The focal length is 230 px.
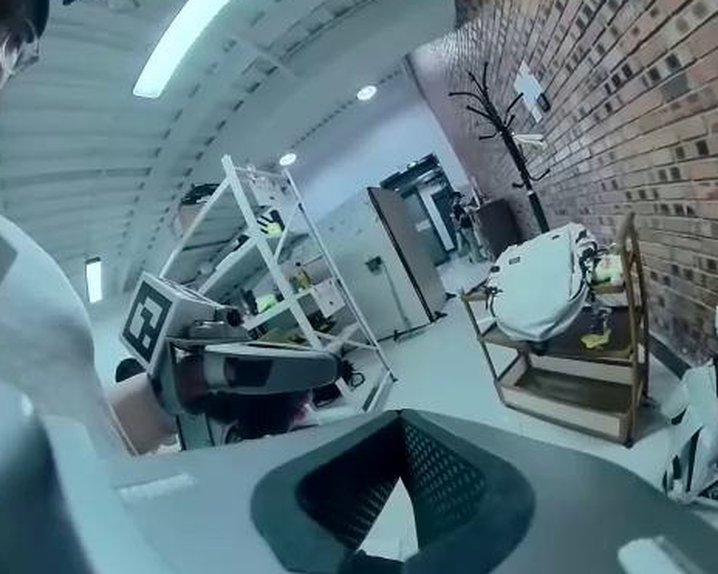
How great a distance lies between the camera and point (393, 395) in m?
1.736

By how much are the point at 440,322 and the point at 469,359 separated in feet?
3.567

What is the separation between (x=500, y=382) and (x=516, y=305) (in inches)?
23.77

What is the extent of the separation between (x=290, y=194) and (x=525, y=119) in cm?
184.8

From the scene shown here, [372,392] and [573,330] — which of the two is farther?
[372,392]

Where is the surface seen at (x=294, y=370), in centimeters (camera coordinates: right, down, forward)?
(-5.1, 6.4, 17.5)

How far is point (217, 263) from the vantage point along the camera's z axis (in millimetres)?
2464

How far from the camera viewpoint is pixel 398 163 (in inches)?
217.85

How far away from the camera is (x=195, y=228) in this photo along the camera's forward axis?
1617 mm

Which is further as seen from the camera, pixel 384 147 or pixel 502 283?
pixel 384 147

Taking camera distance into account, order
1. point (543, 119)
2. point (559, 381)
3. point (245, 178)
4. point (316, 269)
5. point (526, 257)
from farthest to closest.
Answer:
point (316, 269) > point (245, 178) > point (543, 119) > point (559, 381) > point (526, 257)

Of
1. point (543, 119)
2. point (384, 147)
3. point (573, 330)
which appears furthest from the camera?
point (384, 147)

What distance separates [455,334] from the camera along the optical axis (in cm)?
217.1

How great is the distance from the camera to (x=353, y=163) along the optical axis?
233.41 inches

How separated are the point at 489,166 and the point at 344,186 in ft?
13.376

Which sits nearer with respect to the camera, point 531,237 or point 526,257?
point 526,257

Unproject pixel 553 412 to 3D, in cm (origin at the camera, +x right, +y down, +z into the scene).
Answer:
(81.1, 54.1, 69.8)

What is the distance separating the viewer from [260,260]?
6.429ft

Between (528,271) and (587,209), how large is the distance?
0.925m

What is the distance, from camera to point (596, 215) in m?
0.859

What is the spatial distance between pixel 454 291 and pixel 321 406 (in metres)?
2.699

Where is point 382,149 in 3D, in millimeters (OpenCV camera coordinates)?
(517, -3587, 5608)

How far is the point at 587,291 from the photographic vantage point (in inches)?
17.00
